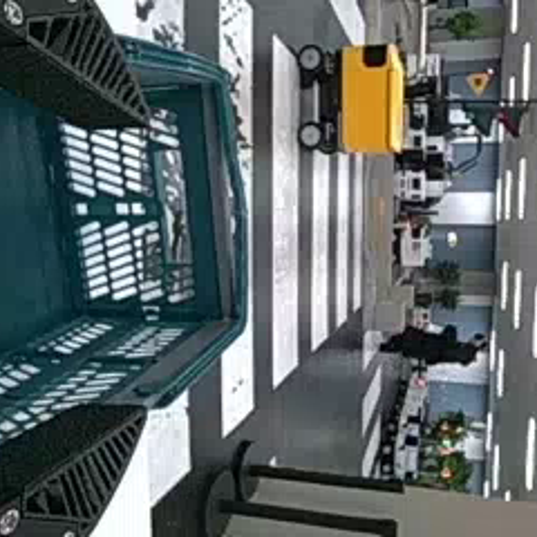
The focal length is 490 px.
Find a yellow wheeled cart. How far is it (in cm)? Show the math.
Pixel: (356, 72)
Endpoints: (351, 48), (351, 151)
Span in the image = 151 - 48 = 103 px
Actual span: about 69.7 cm
Depth = focal length * actual span / span in the image = 490 * 69.7 / 103 = 331.6 cm
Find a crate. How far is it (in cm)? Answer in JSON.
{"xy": [86, 220], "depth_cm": 39.2}
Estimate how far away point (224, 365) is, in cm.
244.3
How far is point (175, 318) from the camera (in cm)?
39.8
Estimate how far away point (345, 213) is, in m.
5.18
